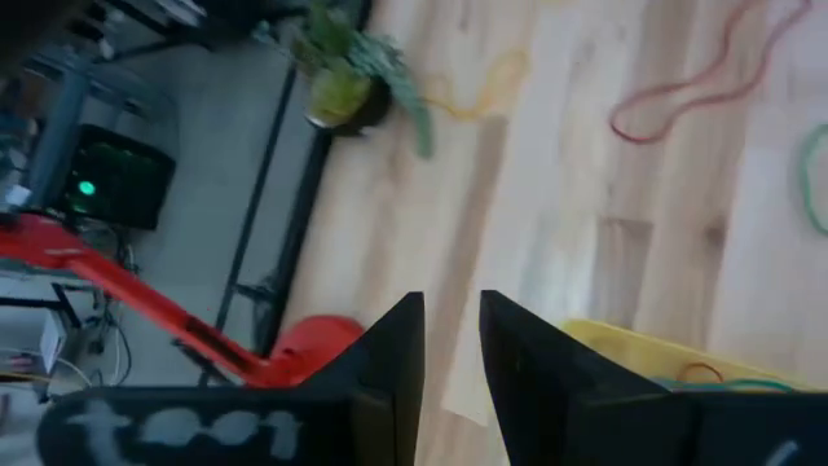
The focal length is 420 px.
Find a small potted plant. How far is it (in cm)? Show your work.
Position in the image: (352, 65)
Endpoints: (290, 48), (431, 123)
Size in pixels = √((431 − 290)² + (123 − 48)²) = 160 px
Real size ≈ 16.3 cm
Distance = focal length × real size ÷ size in pixels = 420 × 16.3 ÷ 160 = 42.8 cm
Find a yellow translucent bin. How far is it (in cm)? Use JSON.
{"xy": [656, 357], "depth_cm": 28.5}
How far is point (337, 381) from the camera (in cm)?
6.2
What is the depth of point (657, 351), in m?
0.286
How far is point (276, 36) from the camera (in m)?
2.157
